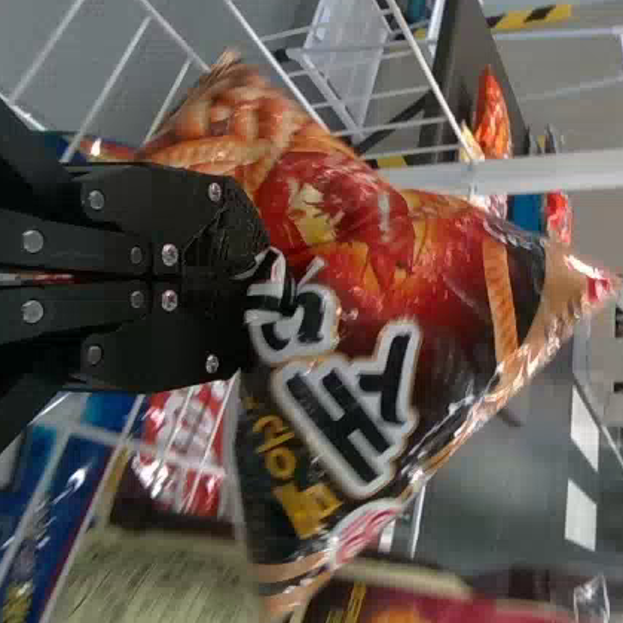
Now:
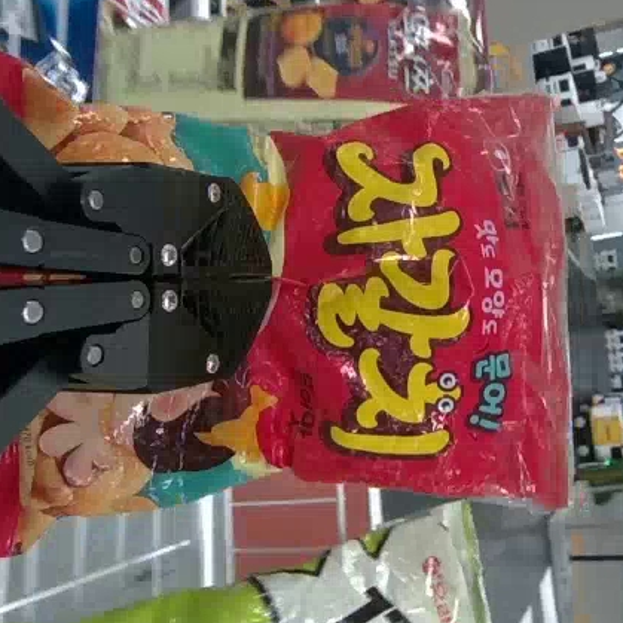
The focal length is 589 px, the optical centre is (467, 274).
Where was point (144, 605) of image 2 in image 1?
out of view
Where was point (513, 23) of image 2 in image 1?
[611, 248]
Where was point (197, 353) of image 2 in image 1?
on the gripper
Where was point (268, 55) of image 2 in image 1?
out of view
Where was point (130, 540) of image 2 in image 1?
out of view
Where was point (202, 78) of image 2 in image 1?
out of view
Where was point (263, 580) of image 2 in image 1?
out of view
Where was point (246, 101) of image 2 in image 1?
out of view
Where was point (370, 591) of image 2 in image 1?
out of view
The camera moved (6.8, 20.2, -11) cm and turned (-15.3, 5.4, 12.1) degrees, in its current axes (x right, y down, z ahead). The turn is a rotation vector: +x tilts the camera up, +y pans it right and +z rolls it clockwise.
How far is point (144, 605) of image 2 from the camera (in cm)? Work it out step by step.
Same point in image 1: out of view, so can't triangulate
Depth by eye ≈ 25.6 cm
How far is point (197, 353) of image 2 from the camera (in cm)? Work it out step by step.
Same point in image 1: it moves with the camera, so can't triangulate
Depth by eye ≈ 14.1 cm
